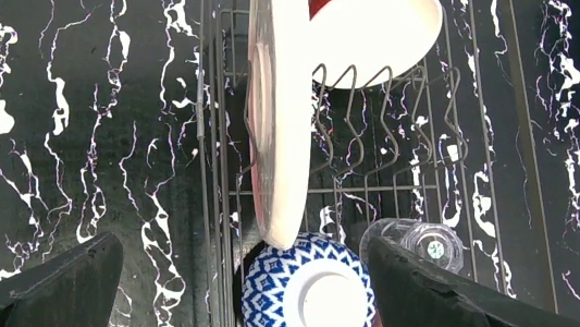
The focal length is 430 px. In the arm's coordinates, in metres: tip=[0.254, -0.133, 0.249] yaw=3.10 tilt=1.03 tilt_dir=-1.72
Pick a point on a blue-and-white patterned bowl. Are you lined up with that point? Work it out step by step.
Blue-and-white patterned bowl: at (307, 304)
Going straight down, the gripper lands at: (199, 250)
Offset right in the image ≈ 0.075 m
Offset up in the image ≈ -0.038 m
Image right, in the arm's axes = (cos(yaw), sin(yaw)) = (cos(3.10), sin(3.10)) = (-0.999, 0.042)
Image up, in the arm's axes = (-sin(yaw), cos(yaw)) = (-0.042, -0.999)
Move = offset right × image right + offset up × image up = 0.075 × (-0.999, 0.042) + (-0.038) × (-0.042, -0.999) = (-0.073, 0.041) m
Goal = tip + move = (0.254, -0.133) + (-0.073, 0.041) = (0.181, -0.092) m
Length of the move = √((-0.073)² + 0.041²) = 0.084 m
Lined up (within 0.02 m)? 0.084 ≥ 0.02, so no
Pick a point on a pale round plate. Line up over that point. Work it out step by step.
Pale round plate: at (280, 108)
Going straight down, the gripper lands at: (199, 250)
Offset right in the image ≈ 0.021 m
Offset up in the image ≈ 0.064 m
Image right, in the arm's axes = (cos(yaw), sin(yaw)) = (cos(3.10), sin(3.10)) = (-0.999, 0.042)
Image up, in the arm's axes = (-sin(yaw), cos(yaw)) = (-0.042, -0.999)
Move = offset right × image right + offset up × image up = 0.021 × (-0.999, 0.042) + 0.064 × (-0.042, -0.999) = (-0.024, -0.063) m
Goal = tip + move = (0.254, -0.133) + (-0.024, -0.063) = (0.230, -0.196) m
Length of the move = √((-0.024)² + (-0.063)²) = 0.067 m
Lined up before moving (within 0.02 m)? 0.067 ≥ 0.02, so no
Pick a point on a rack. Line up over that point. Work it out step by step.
Rack: at (406, 146)
Going straight down, the gripper lands at: (199, 250)
Offset right in the image ≈ 0.207 m
Offset up in the image ≈ 0.110 m
Image right, in the arm's axes = (cos(yaw), sin(yaw)) = (cos(3.10), sin(3.10)) = (-0.999, 0.042)
Image up, in the arm's axes = (-sin(yaw), cos(yaw)) = (-0.042, -0.999)
Move = offset right × image right + offset up × image up = 0.207 × (-0.999, 0.042) + 0.110 × (-0.042, -0.999) = (-0.211, -0.101) m
Goal = tip + move = (0.254, -0.133) + (-0.211, -0.101) = (0.043, -0.234) m
Length of the move = √((-0.211)² + (-0.101)²) = 0.234 m
Lined up before moving (within 0.02 m)? 0.234 ≥ 0.02, so no
